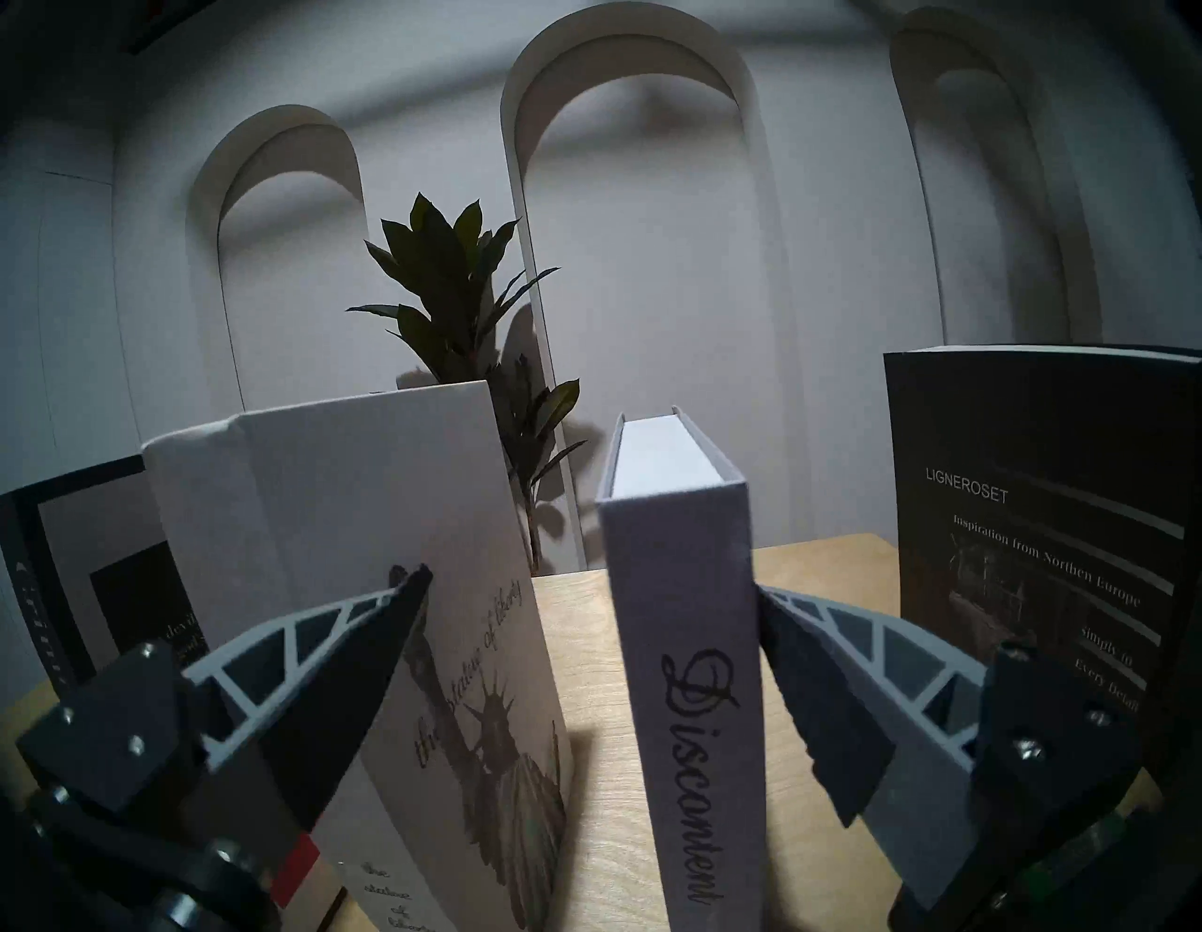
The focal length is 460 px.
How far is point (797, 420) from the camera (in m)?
1.486
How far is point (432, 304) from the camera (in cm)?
112.8
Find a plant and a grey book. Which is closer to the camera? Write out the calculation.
Plant: at (527, 415), depth: about 141.1 cm
Grey book: at (674, 496), depth: about 8.8 cm
Depths: 8.8 < 141.1
Closer to the camera: grey book
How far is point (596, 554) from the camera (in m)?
1.749
